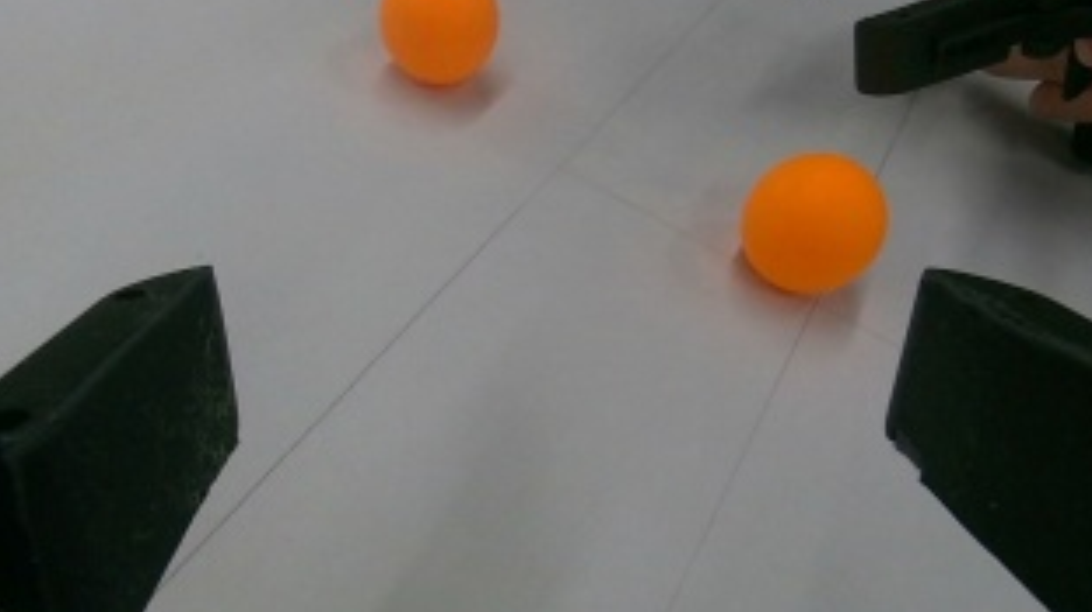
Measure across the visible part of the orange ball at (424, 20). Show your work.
Actual span ≈ 3.7 cm
Endpoints: (383, 20), (498, 20)
Span in the image = 498 − 383 = 115 px
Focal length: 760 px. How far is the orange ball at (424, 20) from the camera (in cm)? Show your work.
Depth = focal length × actual span ÷ span in the image = 760 × 3.7 ÷ 115 = 24.5 cm
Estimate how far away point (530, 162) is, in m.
0.25
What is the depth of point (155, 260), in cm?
20.2
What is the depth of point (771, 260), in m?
0.22
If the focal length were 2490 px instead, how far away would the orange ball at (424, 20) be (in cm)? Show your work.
Depth = focal length × actual span ÷ span in the image = 2490 × 3.7 ÷ 115 = 80.1 cm
